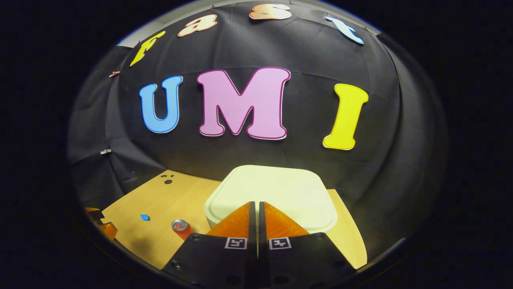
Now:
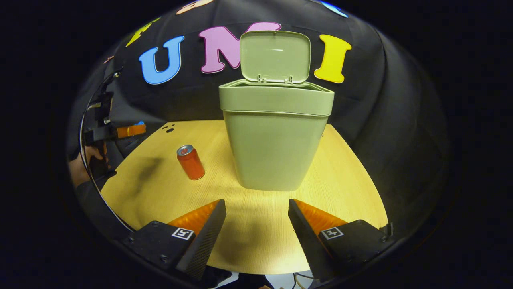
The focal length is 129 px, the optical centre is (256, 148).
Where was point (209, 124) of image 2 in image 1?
[208, 184]
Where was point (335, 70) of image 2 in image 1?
[346, 134]
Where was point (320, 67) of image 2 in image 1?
[330, 132]
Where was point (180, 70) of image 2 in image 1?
[178, 124]
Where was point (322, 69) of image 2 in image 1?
[333, 135]
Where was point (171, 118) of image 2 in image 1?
[171, 168]
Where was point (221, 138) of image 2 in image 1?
hidden
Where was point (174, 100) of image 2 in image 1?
[173, 153]
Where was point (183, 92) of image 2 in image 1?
[182, 148]
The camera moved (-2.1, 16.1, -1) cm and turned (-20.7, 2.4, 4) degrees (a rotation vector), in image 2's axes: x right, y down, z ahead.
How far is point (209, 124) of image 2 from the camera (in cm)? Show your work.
Same point in image 1: (208, 184)
Lens distortion: too large to triangulate
Depth by eye: about 70.8 cm
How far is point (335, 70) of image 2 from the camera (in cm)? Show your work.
Same point in image 1: (346, 134)
Lens distortion: too large to triangulate
Depth by eye: about 38.8 cm
